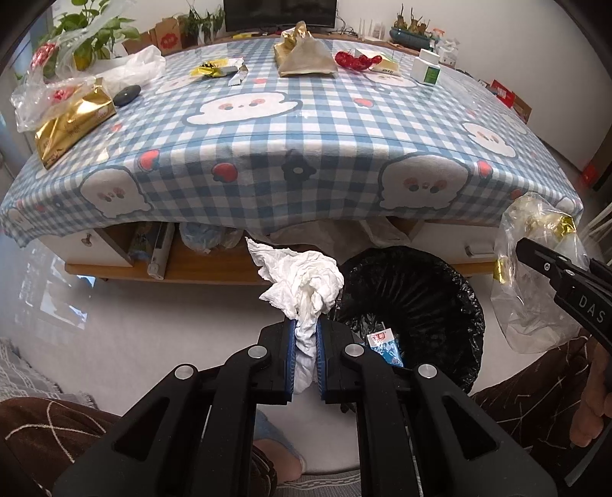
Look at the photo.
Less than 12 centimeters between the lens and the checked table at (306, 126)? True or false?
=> false
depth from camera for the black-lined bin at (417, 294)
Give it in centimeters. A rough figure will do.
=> 43 centimeters
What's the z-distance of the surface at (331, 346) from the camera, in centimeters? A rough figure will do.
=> 8 centimeters
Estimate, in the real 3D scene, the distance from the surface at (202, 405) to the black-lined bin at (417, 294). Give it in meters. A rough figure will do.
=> 0.45 meters
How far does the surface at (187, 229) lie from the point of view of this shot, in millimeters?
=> 416 millimeters
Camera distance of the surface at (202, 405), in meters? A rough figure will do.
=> 0.06 meters
